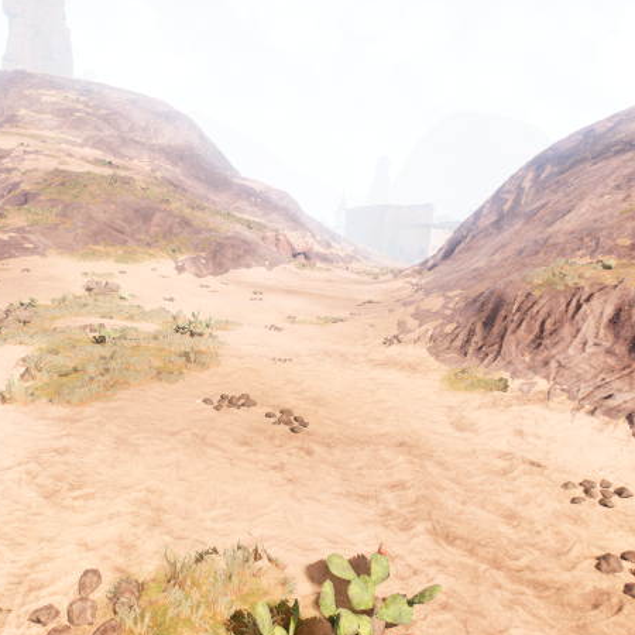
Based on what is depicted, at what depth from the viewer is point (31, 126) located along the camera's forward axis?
1878 inches

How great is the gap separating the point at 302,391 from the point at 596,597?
5.05 metres

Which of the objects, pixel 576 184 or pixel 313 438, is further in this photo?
pixel 576 184

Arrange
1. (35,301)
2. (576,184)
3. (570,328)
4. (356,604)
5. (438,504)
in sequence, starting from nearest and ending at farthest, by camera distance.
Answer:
(356,604) < (438,504) < (570,328) < (35,301) < (576,184)

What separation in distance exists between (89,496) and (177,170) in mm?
54409

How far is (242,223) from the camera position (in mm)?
40623

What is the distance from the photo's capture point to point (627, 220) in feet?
41.4

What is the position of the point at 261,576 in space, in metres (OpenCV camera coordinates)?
(-0.45, 2.05, 3.58)

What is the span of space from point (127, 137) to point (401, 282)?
43.0 meters

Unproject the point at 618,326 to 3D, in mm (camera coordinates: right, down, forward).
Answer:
(5077, 149, 8221)

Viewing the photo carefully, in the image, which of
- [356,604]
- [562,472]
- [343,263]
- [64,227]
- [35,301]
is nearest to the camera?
[356,604]

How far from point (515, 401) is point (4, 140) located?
46819 mm

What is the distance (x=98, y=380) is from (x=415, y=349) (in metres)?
7.12

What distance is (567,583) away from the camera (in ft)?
13.1

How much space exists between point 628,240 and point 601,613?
1015cm

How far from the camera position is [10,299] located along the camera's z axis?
14.1 meters

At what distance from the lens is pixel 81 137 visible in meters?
47.9

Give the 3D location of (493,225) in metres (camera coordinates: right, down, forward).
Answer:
(11.13, -5.96, 30.15)

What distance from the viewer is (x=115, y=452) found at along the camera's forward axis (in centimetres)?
524

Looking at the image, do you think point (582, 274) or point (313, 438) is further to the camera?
point (582, 274)

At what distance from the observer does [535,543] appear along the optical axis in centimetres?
451

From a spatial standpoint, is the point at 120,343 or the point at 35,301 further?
the point at 35,301

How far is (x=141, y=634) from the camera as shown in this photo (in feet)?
9.53
